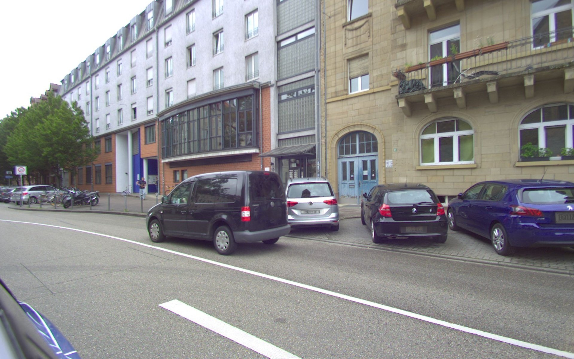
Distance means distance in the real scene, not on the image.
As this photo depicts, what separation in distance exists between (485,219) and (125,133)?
118ft

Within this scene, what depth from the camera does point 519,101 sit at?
10348 mm

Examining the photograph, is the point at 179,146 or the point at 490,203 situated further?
the point at 179,146

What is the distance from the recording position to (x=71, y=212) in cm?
1791

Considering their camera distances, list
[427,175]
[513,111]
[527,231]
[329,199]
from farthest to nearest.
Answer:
[427,175] → [513,111] → [329,199] → [527,231]

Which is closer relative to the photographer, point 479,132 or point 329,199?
point 329,199

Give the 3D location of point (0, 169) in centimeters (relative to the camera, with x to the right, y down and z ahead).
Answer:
(-4683, -149, 4950)

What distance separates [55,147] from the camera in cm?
3163

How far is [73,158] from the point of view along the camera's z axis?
32.2m

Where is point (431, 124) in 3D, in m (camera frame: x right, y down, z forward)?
(6.39, -2.23, 12.76)

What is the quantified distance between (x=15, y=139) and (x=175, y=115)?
1236 inches

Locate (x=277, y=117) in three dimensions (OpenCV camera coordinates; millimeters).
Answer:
(-329, -3699, 18670)

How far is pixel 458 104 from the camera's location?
1137 cm

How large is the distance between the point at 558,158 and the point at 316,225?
28.1 ft

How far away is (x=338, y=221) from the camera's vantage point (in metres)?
8.52

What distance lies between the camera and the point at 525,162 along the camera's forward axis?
10221mm

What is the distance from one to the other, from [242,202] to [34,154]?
1704 inches

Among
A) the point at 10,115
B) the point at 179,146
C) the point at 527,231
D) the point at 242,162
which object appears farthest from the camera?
the point at 10,115

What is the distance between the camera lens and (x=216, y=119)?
68.2 feet

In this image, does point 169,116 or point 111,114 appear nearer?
point 169,116

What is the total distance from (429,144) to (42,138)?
36.3m

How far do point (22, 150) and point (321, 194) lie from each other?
137 ft

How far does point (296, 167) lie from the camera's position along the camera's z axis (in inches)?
699
